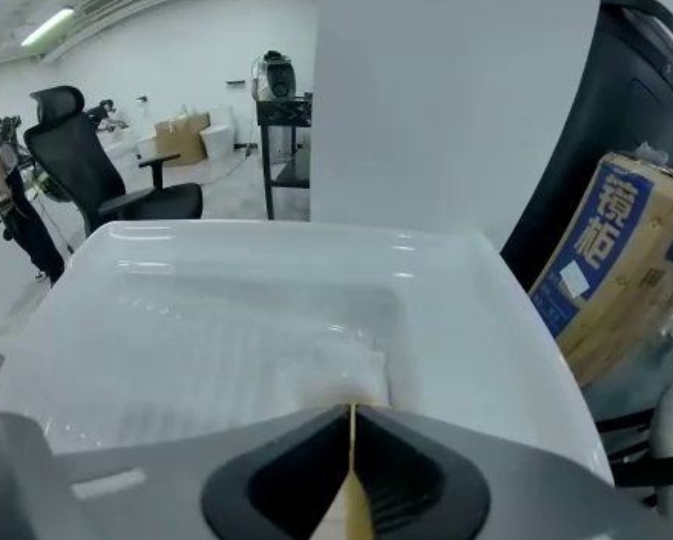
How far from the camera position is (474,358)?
0.491 ft

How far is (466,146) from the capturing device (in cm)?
18.5

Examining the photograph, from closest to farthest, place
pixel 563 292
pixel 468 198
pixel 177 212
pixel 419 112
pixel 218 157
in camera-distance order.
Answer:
pixel 419 112 < pixel 468 198 < pixel 563 292 < pixel 177 212 < pixel 218 157

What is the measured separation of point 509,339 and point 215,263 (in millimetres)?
286

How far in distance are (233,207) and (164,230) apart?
175.9 cm

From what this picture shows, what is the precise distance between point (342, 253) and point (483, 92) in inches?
7.79

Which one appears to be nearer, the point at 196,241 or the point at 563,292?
the point at 196,241

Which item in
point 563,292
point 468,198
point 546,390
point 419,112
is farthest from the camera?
point 563,292

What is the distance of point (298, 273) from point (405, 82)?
193 mm

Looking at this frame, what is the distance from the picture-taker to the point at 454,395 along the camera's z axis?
13.5 centimetres

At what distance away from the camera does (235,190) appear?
6.672 feet

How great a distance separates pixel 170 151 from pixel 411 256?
10.791 feet

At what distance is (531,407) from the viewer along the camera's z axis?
0.11 metres

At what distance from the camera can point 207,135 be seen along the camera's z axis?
97.79 inches

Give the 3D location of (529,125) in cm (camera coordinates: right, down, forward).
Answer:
(17.9, -14.3, 16.1)

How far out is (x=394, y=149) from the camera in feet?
0.64

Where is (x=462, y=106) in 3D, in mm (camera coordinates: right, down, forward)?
(104, -143, 163)

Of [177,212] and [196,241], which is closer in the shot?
[196,241]

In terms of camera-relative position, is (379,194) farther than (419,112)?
Yes

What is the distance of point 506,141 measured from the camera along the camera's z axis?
17.6 centimetres

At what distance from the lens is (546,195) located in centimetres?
36.8

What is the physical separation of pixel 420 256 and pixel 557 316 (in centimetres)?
38.2

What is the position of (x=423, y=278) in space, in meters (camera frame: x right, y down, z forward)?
(0.085, 0.007, 0.214)
